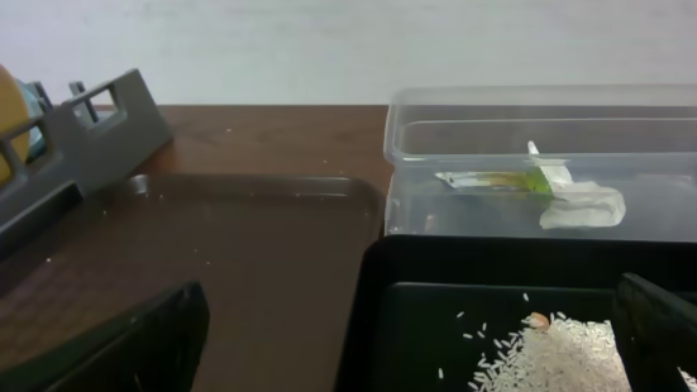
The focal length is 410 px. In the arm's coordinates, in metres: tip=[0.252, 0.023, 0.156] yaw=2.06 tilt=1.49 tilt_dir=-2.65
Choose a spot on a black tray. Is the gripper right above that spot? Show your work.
Black tray: pixel (431, 277)
Where the gripper would land: below the image
Offset right in the image: about 0.014 m
Offset up in the image: about 0.167 m
Image right, in the arm's axes = (cos(yaw), sin(yaw)) = (cos(2.06), sin(2.06)) = (-0.470, 0.883)
Image up, in the arm's axes = (-sin(yaw), cos(yaw)) = (-0.883, -0.470)
Move = offset right * image right + offset up * image up = 0.014 * (-0.470, 0.883) + 0.167 * (-0.883, -0.470) = (-0.154, -0.066) m
Goal = tip + move = (0.252, 0.023) + (-0.154, -0.066) = (0.098, -0.043) m
Distance to move = sqrt((-0.154)^2 + (-0.066)^2) = 0.168 m
Lined up (within 0.02 m)? 0.168 >= 0.02, so no
